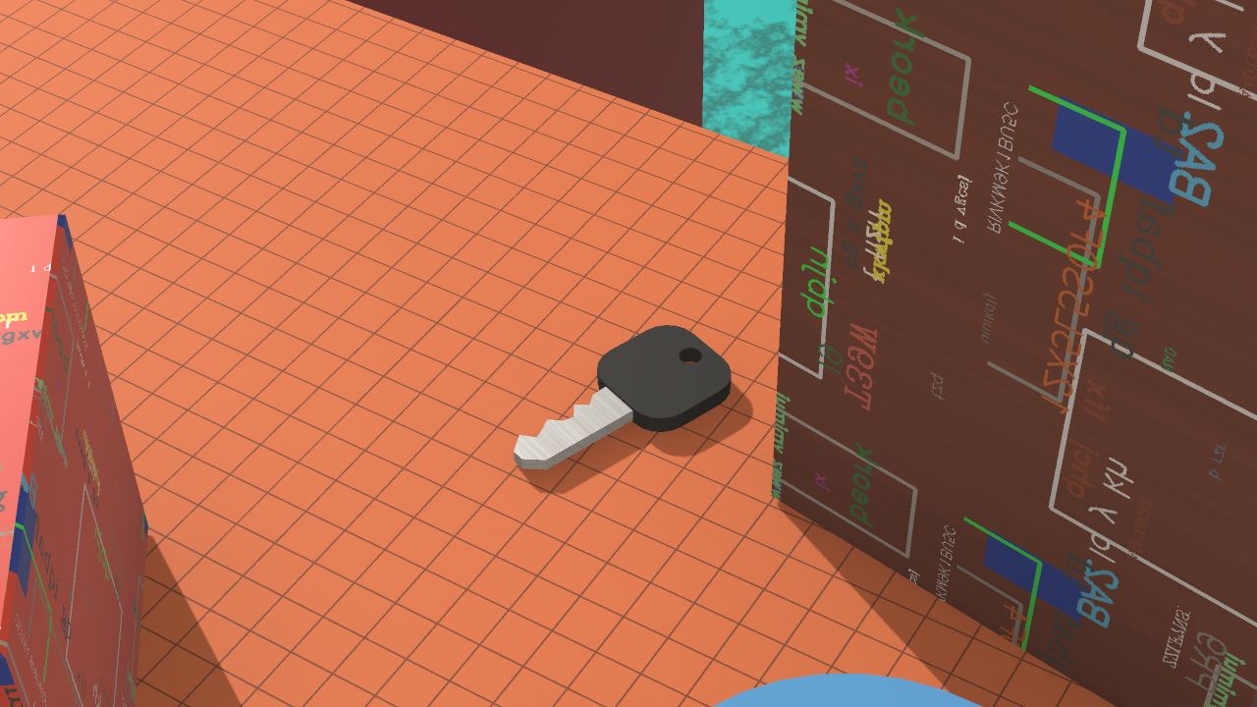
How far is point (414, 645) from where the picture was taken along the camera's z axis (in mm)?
310

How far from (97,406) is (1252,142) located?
16.4 cm

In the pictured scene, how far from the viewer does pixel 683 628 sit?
1.024 feet

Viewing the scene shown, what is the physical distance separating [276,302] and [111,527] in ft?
0.265

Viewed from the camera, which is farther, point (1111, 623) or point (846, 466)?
point (846, 466)

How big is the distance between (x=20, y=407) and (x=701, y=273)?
15.0 cm

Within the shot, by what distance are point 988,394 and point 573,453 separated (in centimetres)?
8.3

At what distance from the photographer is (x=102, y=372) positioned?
300 millimetres

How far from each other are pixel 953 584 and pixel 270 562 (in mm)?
108

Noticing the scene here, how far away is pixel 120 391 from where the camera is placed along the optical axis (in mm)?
352

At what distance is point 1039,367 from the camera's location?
10.68 inches

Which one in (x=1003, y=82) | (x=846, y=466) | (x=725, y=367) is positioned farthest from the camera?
(x=725, y=367)

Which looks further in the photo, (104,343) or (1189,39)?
(104,343)

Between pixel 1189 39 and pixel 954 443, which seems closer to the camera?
pixel 1189 39

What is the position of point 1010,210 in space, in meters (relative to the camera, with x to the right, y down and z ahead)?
(0.049, -0.018, 0.259)

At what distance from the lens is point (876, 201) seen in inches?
10.84

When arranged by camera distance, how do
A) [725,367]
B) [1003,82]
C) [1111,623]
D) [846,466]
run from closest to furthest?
[1003,82] < [1111,623] < [846,466] < [725,367]

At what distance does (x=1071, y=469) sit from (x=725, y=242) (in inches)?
4.55

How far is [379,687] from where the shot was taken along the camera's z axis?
305 millimetres

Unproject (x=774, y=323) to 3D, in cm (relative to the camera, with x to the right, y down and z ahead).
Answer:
(2.6, -0.5, 36.2)

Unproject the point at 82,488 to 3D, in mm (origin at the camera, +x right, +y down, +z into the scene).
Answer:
(-75, 19, 278)

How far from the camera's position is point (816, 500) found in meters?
0.323

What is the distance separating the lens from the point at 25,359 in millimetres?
260
